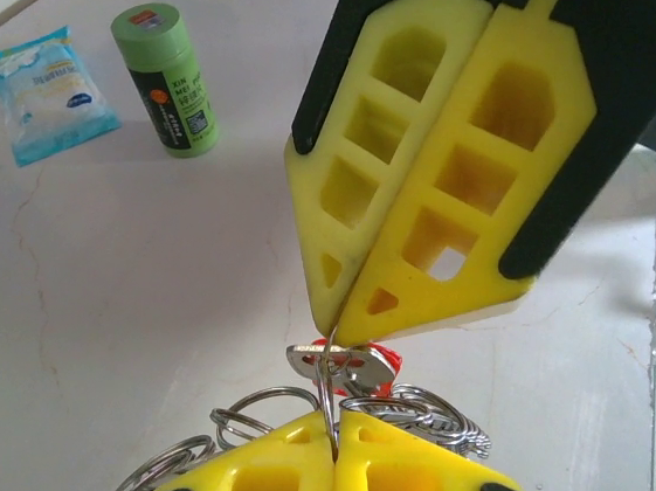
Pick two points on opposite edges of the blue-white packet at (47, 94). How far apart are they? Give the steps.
Physical span ≈ 8.6 cm
Endpoints: (3, 110), (91, 79)
Span in pixels = sqrt((91 - 3)^2 + (110 - 79)^2) = 93 px
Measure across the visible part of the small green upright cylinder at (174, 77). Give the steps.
Physical span ≈ 4.9 cm
Endpoints: (137, 90), (199, 70)
Span in pixels = sqrt((199 - 137)^2 + (90 - 70)^2) = 65 px
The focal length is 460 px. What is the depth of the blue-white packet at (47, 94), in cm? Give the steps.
Distance from the camera = focal length * physical span / span in pixels = 460 * 8.6 / 93 = 42.5 cm
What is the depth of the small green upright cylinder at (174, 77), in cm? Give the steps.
Distance from the camera = focal length * physical span / span in pixels = 460 * 4.9 / 65 = 34.7 cm
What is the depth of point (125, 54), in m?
0.320
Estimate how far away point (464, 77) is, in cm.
6.8
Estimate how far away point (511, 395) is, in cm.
27.0
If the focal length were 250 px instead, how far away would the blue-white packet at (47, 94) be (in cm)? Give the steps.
Distance from the camera = focal length * physical span / span in pixels = 250 * 8.6 / 93 = 23.1 cm
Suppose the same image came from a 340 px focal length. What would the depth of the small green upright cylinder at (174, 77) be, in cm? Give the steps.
Distance from the camera = focal length * physical span / span in pixels = 340 * 4.9 / 65 = 25.6 cm
